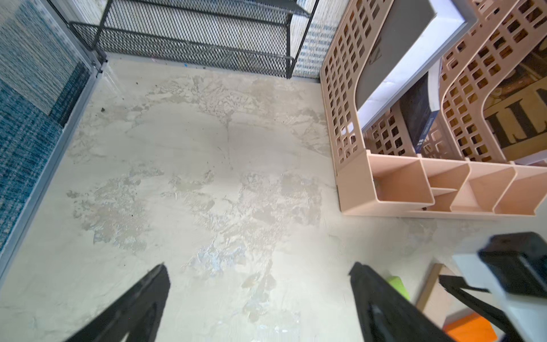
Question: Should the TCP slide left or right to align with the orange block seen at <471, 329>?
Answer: right

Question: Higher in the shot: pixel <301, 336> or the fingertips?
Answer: the fingertips

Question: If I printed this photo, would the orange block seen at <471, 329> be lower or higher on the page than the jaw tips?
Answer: lower

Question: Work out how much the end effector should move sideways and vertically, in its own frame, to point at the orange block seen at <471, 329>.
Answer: right 299 mm and down 235 mm

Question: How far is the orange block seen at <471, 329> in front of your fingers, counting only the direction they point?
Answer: about 86 mm

